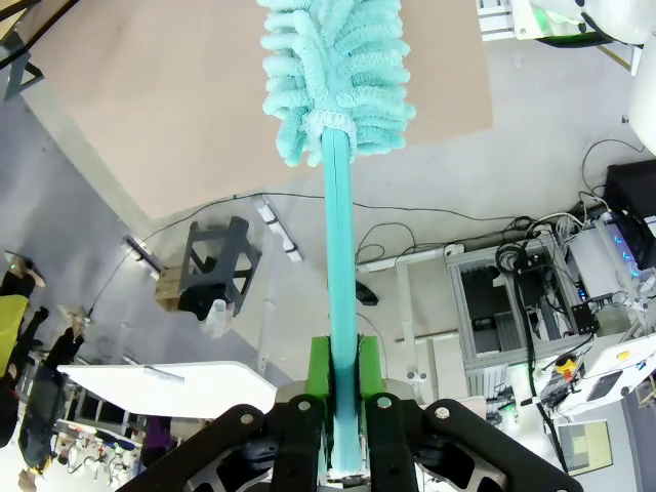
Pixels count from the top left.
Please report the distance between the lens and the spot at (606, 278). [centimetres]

~152.1 cm

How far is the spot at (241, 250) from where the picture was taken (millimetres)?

~1875 mm

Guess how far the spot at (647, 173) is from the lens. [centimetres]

~133.9 cm

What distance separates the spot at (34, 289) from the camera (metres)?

~2.655 m

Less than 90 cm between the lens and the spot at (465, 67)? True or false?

true

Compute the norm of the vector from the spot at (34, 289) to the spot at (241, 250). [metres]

~2.467 m

